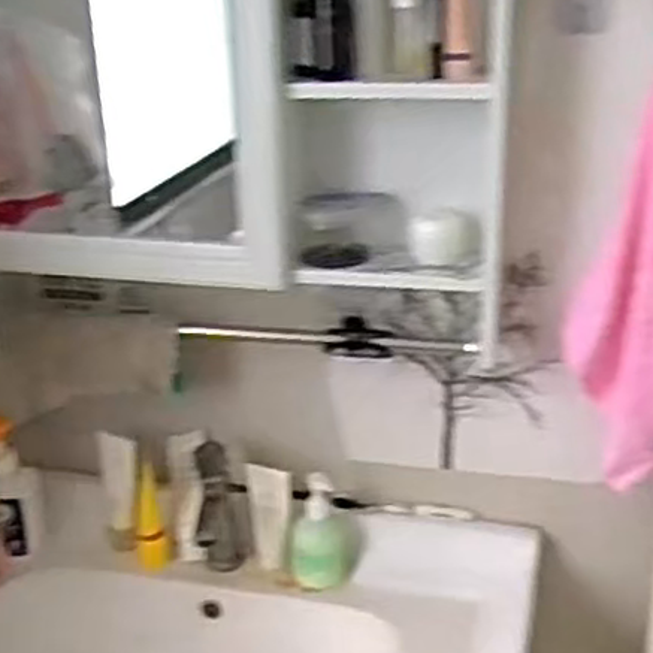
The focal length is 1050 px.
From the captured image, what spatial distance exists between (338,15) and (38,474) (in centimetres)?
70.2

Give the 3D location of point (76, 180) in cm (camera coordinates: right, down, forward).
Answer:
(-35.5, -20.8, 150.3)

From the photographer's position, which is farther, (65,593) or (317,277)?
(65,593)

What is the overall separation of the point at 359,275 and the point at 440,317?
4.89 inches

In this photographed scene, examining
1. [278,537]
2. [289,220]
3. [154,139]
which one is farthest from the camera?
[154,139]

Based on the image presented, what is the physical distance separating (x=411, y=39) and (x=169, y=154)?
40.93 inches

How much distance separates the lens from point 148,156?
2030 mm

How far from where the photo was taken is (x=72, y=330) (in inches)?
53.51

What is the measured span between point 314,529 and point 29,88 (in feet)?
2.259

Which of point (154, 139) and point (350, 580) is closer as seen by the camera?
point (350, 580)

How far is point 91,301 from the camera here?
53.33 inches

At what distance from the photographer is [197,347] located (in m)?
1.372

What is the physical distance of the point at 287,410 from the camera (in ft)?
4.682

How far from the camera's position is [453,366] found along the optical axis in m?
1.283

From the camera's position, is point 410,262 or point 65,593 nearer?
point 410,262

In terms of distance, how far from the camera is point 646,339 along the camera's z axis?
1120mm

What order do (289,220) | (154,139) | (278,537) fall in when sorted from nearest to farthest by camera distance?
1. (289,220)
2. (278,537)
3. (154,139)

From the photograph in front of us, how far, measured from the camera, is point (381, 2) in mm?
1107

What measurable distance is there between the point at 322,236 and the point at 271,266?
7.3 cm

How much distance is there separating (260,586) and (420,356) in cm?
36.4

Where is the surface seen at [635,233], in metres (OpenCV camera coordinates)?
(0.324, -0.097, 1.103)

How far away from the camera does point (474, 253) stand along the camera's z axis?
1176 mm

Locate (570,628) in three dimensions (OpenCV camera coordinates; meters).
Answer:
(0.344, 0.426, 1.465)
